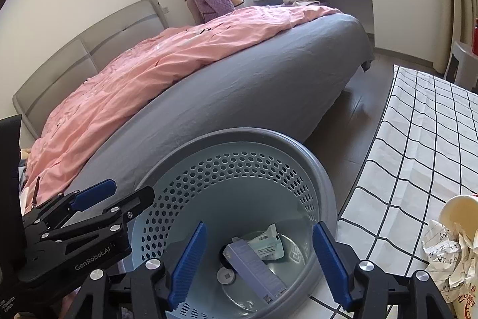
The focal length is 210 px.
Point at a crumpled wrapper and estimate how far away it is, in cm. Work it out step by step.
Location: (268, 244)
Edge pixels: (261, 234), (279, 259)
Size in the image = sqrt((279 - 261)**2 + (259 - 234)**2) = 31 px
Real size ~ 6.3 cm
Distance = focal length * real size / size in the image = 210 * 6.3 / 31 = 42.7 cm
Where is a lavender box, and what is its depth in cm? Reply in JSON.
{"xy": [256, 269], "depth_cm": 35.5}
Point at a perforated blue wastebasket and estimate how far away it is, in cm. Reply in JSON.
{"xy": [313, 162], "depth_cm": 21.3}
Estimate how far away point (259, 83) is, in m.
0.415
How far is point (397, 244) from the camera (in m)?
0.154
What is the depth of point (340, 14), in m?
0.731
